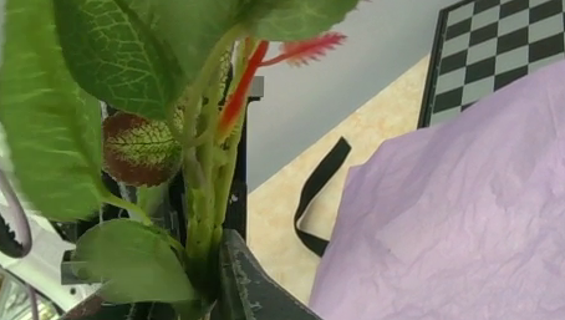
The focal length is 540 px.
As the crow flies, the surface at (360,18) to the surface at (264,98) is 18.3 centimetres.
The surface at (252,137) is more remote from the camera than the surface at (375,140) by 12.4 centimetres.
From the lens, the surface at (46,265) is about 50.6 centimetres away.
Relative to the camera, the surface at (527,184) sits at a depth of 51.5 centimetres.
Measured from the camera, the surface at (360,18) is 81.2 centimetres away.
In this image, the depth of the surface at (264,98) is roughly 83.8 centimetres.
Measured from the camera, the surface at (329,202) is 70.7 centimetres away.
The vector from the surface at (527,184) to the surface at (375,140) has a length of 24.8 centimetres.
